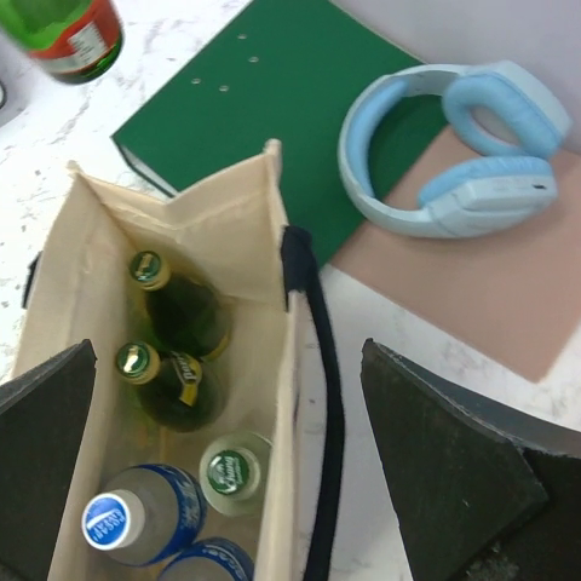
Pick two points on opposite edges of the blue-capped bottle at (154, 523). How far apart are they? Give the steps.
True size: about 6.4 cm
Opposite edges: (111, 480), (181, 550)
Apparent size = sqrt((181 - 111)^2 + (550 - 480)^2) = 99 px
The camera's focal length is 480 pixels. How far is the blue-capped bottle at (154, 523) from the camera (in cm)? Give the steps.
Distance from the camera = focal length * true size / apparent size = 480 * 6.4 / 99 = 31.0 cm
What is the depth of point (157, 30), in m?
0.71
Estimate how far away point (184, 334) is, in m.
0.41
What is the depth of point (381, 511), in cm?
42.6
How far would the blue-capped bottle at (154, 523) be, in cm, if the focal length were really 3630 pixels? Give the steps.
Distance from the camera = focal length * true size / apparent size = 3630 * 6.4 / 99 = 234.7 cm
